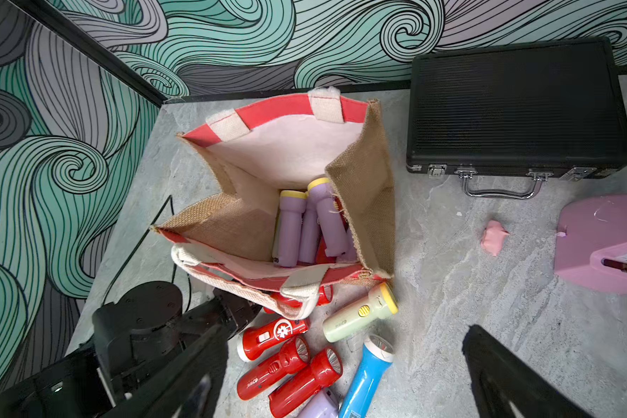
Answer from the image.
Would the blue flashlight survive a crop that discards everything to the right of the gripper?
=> No
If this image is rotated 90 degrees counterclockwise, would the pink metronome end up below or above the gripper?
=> Above
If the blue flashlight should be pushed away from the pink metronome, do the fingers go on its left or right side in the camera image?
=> Right
